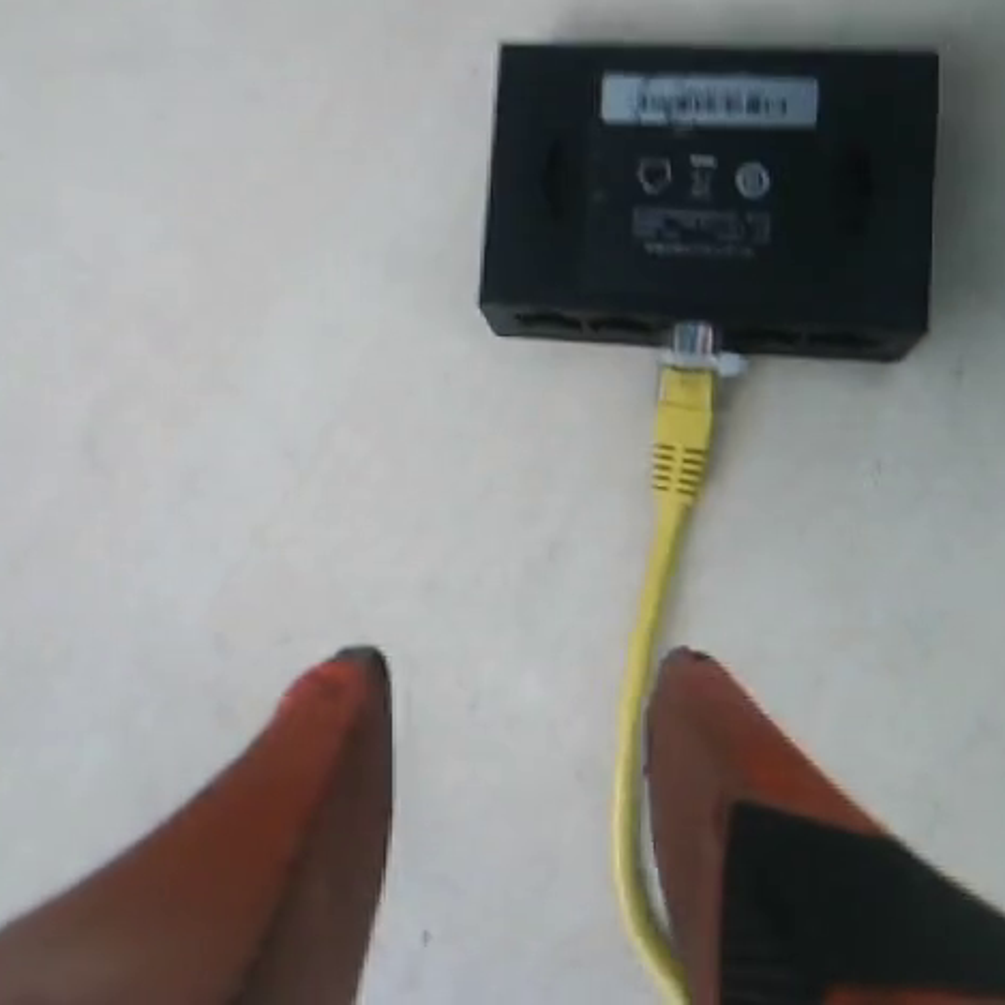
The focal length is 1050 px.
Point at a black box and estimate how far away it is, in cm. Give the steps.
Position in the image: (731, 189)
Edges: (491, 186), (930, 207)
Size in the image = √((930 - 491)² + (207 - 186)²) = 440 px
True size ≈ 8.1 cm
Distance from the camera = focal length × true size / size in the image = 1050 × 8.1 / 440 = 19.3 cm
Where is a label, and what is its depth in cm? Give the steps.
Position in the image: (637, 99)
Edges: (600, 99), (817, 103)
Size in the image = √((817 - 600)² + (103 - 99)²) = 217 px
True size ≈ 4.0 cm
Distance from the camera = focal length × true size / size in the image = 1050 × 4.0 / 217 = 19.4 cm
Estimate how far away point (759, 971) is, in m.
0.075
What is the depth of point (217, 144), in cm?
23.7
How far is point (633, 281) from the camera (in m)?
0.198
